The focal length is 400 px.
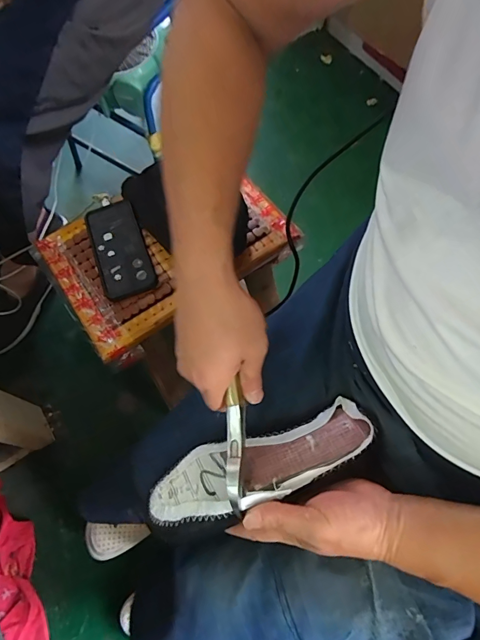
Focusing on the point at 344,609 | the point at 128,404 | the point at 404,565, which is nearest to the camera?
the point at 404,565

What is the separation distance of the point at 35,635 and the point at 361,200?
133.0cm

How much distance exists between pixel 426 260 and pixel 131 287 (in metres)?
0.419

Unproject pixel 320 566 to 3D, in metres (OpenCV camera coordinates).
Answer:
(0.074, 0.229, 0.359)

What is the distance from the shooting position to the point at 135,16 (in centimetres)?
81.0

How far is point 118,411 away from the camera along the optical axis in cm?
103.9

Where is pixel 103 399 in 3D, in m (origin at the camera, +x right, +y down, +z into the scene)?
(-0.365, 0.216, 1.035)

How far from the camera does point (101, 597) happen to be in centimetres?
82.8

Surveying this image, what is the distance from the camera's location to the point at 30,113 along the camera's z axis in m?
0.746

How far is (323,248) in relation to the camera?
3.857 feet

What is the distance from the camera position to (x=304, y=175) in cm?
143.8

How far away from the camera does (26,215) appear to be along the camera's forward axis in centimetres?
91.8

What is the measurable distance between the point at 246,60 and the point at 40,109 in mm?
624

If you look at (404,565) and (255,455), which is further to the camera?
(255,455)

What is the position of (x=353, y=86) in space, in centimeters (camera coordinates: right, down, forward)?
(37.7, -77.5, 139.0)

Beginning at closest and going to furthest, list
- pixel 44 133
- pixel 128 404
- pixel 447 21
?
pixel 447 21 < pixel 44 133 < pixel 128 404

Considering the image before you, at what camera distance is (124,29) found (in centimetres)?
79.2

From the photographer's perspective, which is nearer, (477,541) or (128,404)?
(477,541)

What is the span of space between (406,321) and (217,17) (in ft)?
0.824

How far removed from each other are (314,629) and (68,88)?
92.2 cm

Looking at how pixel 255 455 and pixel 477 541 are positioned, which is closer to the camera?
pixel 477 541

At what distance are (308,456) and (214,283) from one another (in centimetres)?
19.4

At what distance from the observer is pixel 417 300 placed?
28.0cm
